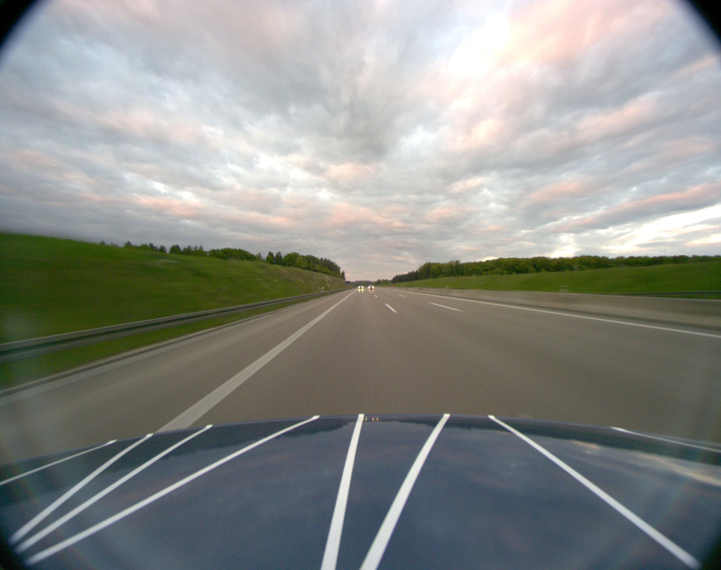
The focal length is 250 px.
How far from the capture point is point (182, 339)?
813 centimetres

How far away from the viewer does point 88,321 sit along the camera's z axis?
320 inches

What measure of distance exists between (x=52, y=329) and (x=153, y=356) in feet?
12.0

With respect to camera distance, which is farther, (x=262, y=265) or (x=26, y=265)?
(x=262, y=265)

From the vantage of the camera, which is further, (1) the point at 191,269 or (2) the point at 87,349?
(1) the point at 191,269

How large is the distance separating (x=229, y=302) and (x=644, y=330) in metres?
20.2

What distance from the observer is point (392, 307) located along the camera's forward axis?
1748 centimetres

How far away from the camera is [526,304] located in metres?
15.6

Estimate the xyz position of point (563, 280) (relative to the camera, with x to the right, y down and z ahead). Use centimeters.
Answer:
(3405, -129, 4281)

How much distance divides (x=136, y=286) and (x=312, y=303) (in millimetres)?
13417

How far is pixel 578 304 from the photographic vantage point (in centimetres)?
1198

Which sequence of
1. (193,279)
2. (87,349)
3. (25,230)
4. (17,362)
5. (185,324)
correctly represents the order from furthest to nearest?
1. (193,279)
2. (25,230)
3. (185,324)
4. (87,349)
5. (17,362)

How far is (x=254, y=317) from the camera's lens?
13.6 metres

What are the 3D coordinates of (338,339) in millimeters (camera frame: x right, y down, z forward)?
(-732, 1593, 7779)

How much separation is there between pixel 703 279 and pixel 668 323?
94.7 feet

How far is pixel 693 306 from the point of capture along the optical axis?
25.7 ft

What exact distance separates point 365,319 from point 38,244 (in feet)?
47.9

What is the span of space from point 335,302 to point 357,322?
1259 cm

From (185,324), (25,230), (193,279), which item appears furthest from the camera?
(193,279)

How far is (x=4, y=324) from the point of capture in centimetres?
671

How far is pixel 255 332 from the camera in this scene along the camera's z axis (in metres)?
9.42

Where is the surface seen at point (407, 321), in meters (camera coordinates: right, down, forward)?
(1.98, 1.47, 11.06)

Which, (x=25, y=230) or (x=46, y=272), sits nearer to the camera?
(x=46, y=272)
